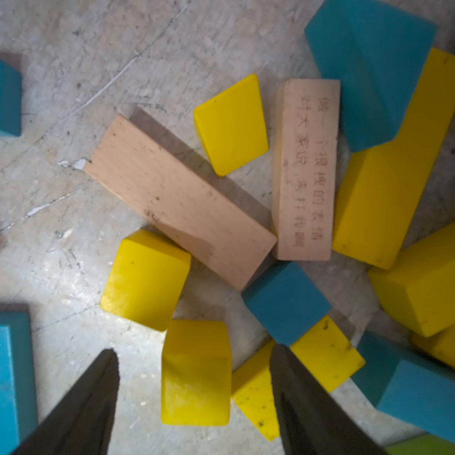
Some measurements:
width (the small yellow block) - 30 mm.
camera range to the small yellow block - 108 mm.
